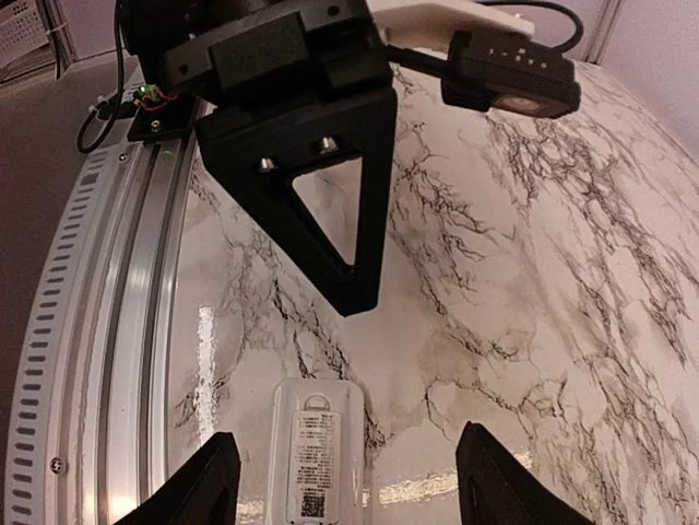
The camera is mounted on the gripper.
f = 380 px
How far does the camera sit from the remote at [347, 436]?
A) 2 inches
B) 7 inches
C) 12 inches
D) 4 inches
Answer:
B
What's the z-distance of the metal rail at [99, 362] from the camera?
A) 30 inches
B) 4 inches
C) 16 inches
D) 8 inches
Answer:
D
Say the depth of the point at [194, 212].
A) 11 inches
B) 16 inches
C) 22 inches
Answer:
A
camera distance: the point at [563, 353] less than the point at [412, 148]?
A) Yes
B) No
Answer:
A
